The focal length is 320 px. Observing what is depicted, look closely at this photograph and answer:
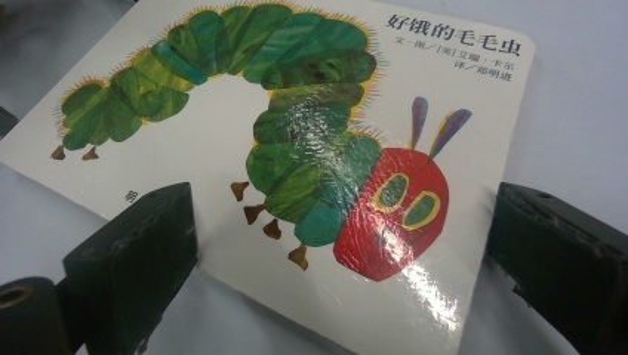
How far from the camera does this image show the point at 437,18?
12.3 centimetres

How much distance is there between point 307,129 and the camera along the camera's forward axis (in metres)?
0.102

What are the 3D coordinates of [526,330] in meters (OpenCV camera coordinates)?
(0.059, 0.042, 0.088)

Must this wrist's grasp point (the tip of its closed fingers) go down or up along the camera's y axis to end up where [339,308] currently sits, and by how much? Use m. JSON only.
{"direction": "down", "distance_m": 0.026}

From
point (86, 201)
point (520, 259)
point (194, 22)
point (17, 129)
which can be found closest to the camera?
point (520, 259)

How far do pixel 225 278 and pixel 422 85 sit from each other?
0.276 ft

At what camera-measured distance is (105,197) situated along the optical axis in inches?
3.91

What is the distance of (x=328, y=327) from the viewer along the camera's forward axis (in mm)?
78

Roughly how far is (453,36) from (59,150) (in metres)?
0.145

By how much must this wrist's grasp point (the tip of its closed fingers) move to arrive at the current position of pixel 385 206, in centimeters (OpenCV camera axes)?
(1.1, 0.2, -2.4)

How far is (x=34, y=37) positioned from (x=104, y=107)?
12.4cm

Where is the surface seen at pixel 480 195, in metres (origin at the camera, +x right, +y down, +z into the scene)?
(0.046, 0.005, 0.087)

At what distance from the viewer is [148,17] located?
14.9cm

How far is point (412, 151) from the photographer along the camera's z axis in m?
0.095

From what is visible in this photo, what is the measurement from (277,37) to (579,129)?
0.115m

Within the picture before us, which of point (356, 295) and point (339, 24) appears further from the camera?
point (339, 24)

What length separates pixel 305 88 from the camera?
0.110m

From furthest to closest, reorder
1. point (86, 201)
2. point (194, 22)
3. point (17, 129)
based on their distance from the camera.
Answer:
1. point (194, 22)
2. point (17, 129)
3. point (86, 201)

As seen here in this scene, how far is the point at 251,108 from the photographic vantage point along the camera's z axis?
0.108 meters

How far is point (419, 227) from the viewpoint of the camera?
0.086 meters

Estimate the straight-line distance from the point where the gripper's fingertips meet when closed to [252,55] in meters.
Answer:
0.063

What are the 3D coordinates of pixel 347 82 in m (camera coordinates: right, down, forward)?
(0.011, -0.032, 0.109)

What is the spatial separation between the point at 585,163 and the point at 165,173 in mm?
137

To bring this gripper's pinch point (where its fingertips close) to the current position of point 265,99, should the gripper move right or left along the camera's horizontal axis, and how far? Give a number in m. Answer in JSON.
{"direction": "left", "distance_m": 0.025}

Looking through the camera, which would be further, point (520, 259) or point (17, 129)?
point (17, 129)

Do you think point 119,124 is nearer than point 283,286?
No

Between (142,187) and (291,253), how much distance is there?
5.2 centimetres
